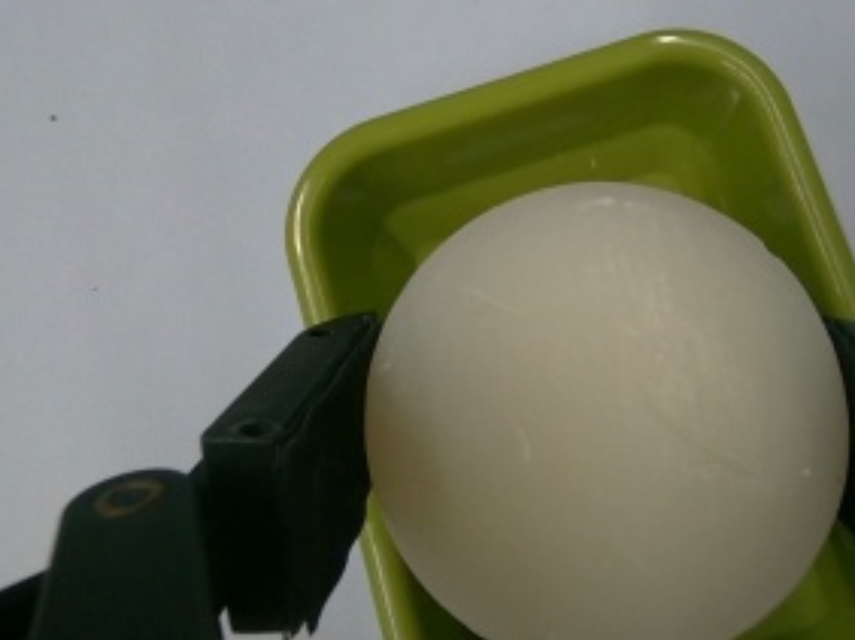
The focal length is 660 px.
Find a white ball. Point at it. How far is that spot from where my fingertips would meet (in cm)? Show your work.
Where the fingertips would meet: pixel (581, 356), depth ~ 11.2 cm
White ball: pixel (607, 407), depth ~ 7.4 cm
Forward = object depth - fingertip depth = 7.4 - 11.2 = -3.8 cm
Right of the fingertips ~ 0.0 cm
Down from the fingertips ~ 0.3 cm
Distance = sqrt(forward**2 + right**2 + down**2) = sqrt((-3.8)**2 + 0.0**2 + 0.3**2) = 3.8 cm
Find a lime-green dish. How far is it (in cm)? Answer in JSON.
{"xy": [662, 110], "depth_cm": 12.7}
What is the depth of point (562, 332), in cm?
7.5
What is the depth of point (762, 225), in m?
0.12
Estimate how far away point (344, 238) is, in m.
0.12
